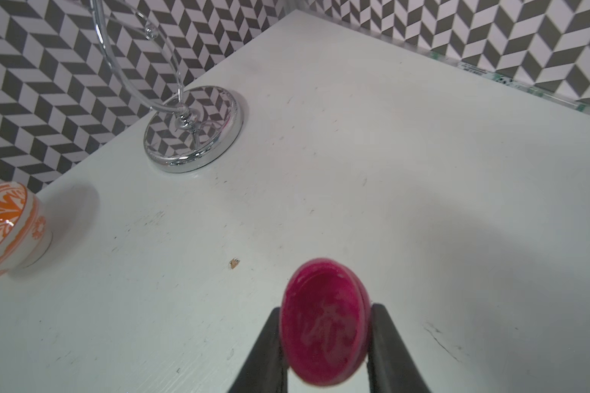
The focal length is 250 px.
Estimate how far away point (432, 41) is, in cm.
38.9
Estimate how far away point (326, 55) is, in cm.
45.0
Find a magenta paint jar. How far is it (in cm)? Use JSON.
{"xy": [328, 284], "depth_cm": 9.5}
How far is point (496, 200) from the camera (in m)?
0.26
